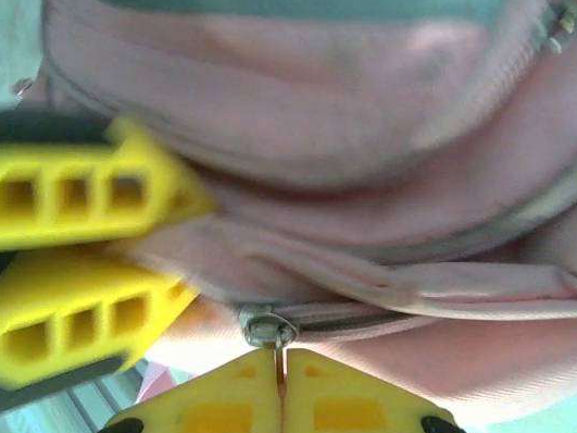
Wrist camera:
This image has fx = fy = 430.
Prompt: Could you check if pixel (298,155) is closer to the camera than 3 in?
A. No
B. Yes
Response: A.

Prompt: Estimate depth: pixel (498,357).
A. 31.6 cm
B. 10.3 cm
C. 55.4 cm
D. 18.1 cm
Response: B.

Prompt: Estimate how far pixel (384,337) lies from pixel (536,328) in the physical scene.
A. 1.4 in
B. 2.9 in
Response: A.

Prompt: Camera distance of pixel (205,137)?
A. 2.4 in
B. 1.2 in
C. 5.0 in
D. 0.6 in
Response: C.

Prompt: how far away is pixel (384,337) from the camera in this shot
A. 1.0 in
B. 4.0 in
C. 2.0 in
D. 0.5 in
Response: B.

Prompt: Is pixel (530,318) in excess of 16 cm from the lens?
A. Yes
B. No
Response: B.

